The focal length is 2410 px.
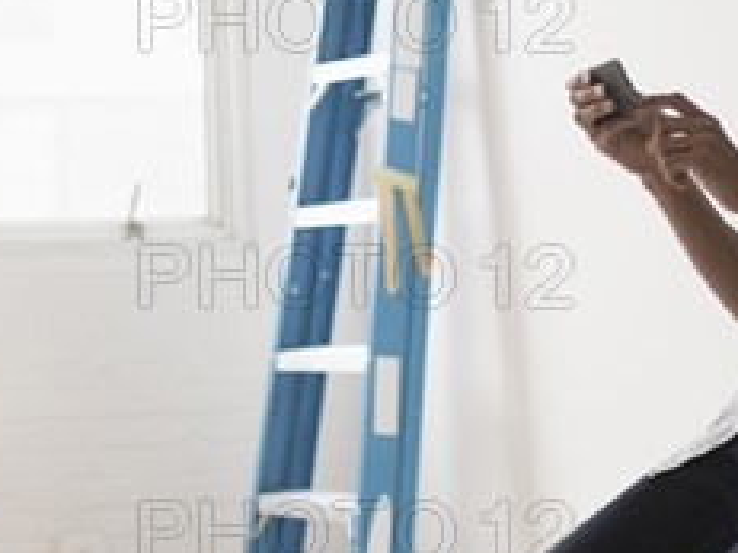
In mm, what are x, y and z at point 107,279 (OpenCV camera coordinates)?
(-536, 7, 4961)

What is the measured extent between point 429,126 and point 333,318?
514 millimetres

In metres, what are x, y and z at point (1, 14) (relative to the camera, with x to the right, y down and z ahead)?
(-0.75, -0.53, 4.96)

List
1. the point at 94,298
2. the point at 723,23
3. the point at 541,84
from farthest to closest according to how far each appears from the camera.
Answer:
the point at 94,298 → the point at 541,84 → the point at 723,23

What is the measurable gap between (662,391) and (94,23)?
5.97ft

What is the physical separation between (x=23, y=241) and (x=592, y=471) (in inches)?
57.6

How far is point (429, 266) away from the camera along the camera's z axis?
450 cm

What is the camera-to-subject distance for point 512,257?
4322 millimetres

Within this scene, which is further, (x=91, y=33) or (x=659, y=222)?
(x=91, y=33)

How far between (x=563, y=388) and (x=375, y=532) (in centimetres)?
51

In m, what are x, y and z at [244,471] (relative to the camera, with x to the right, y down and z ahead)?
(-0.26, 0.41, 5.05)

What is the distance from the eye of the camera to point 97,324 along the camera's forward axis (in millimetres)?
4951

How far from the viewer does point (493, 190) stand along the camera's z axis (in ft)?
14.5

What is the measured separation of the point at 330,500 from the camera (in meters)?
4.48

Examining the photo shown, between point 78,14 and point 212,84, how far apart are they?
1.02 feet

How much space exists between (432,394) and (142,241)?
0.73 metres

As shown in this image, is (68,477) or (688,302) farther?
(68,477)

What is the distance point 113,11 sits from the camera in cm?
504

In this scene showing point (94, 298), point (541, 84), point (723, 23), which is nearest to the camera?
point (723, 23)

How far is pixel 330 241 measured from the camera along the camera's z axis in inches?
190

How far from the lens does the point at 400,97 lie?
4.49 metres

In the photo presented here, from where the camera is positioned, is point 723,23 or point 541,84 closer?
point 723,23

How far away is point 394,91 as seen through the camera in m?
4.49
